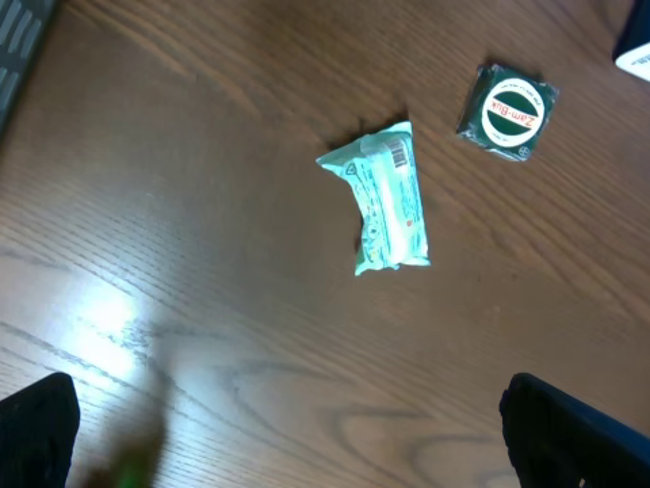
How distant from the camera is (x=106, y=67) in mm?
316

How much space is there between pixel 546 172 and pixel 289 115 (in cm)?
25.4

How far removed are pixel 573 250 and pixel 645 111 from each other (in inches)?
5.84

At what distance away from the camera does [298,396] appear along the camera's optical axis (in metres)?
0.411

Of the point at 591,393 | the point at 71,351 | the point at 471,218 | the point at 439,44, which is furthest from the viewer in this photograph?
the point at 591,393

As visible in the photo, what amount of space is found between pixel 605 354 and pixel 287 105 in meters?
0.432

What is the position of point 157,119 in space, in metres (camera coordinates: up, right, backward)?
(0.097, -0.131, -0.333)

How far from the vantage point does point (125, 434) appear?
1.223ft

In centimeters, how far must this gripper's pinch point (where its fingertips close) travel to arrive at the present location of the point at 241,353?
30.7

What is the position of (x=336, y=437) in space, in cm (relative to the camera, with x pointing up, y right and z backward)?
(-18.9, 1.0, -43.1)

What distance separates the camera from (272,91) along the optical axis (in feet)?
1.156

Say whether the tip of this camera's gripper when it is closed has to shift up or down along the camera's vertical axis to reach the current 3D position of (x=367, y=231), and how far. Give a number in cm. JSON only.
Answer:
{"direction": "up", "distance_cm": 4.4}

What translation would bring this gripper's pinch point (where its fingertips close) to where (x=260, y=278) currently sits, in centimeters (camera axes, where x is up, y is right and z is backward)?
(0.4, -4.7, -28.5)

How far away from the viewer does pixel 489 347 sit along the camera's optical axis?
458 mm

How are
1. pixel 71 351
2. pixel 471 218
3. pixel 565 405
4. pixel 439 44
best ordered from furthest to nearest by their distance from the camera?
pixel 471 218
pixel 439 44
pixel 71 351
pixel 565 405

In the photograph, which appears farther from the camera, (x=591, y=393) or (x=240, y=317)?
(x=591, y=393)

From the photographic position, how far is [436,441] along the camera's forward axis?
0.463m

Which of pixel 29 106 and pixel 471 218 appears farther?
pixel 471 218

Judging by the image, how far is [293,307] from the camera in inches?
15.47

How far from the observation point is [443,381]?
1.480 ft

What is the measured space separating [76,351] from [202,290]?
116 mm

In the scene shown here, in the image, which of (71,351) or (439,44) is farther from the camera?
(439,44)

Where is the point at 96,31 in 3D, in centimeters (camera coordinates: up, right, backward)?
(15.7, -16.9, -31.0)

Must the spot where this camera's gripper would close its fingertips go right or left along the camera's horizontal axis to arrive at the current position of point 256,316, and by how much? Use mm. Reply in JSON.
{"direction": "left", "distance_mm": 52}

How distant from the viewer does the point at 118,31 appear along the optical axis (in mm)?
314

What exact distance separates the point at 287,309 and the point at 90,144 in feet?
0.694

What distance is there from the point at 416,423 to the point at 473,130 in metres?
0.288
